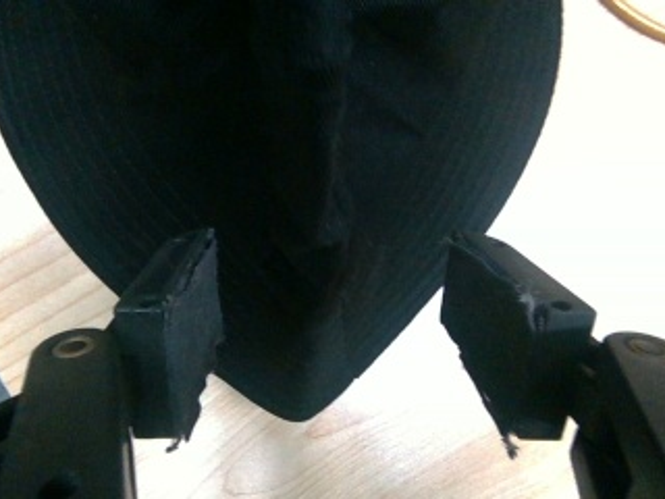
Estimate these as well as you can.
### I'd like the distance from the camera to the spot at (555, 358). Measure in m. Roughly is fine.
Approximately 0.08 m.

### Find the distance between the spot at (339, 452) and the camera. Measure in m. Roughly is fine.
Approximately 0.20 m.

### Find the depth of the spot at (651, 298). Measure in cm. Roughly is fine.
Approximately 23 cm.

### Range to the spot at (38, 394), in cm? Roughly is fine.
Approximately 6 cm.

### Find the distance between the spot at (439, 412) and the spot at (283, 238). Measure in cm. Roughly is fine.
Approximately 10 cm.

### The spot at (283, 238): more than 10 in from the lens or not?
No.

